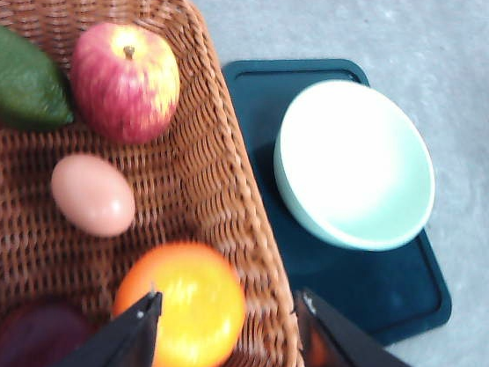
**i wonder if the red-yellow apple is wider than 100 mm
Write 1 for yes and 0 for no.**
0

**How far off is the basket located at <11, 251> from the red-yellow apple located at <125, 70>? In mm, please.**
134

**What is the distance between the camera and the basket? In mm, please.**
256

